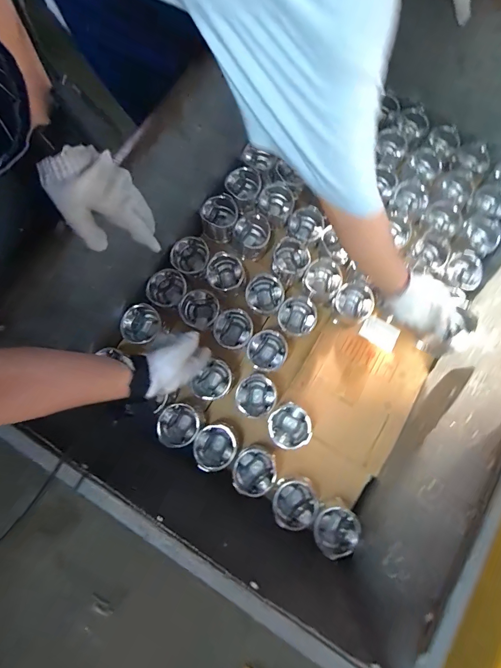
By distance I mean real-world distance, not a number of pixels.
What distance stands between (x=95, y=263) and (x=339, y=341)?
56.2 cm

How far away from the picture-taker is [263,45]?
34.9 cm

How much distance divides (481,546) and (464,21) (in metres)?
0.939

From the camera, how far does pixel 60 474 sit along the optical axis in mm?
469

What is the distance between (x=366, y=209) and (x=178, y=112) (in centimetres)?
38.2

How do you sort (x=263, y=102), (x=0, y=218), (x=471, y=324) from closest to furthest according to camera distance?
1. (x=263, y=102)
2. (x=0, y=218)
3. (x=471, y=324)

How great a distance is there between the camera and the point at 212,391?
821 mm

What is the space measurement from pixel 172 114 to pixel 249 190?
0.352 metres

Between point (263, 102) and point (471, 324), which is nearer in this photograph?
point (263, 102)

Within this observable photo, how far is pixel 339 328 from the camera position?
854mm

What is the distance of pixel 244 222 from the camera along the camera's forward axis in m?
0.836

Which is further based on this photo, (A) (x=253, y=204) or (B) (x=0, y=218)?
(A) (x=253, y=204)

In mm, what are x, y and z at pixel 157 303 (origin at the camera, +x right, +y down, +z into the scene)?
(-212, -73, 811)

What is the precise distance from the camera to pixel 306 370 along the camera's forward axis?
842mm

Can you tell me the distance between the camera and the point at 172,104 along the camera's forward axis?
56.2 centimetres

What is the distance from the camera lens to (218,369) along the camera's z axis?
2.738 ft

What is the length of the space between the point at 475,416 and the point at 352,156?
0.462 meters

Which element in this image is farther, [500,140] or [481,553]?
[500,140]

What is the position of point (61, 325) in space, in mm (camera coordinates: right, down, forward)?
(-325, -18, 626)

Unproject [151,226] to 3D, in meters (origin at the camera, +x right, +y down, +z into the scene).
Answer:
(-0.135, -0.148, 0.475)

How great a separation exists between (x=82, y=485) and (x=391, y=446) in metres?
0.631

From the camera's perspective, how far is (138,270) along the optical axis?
30.65 inches

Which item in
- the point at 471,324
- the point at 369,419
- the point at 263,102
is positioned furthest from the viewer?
the point at 369,419
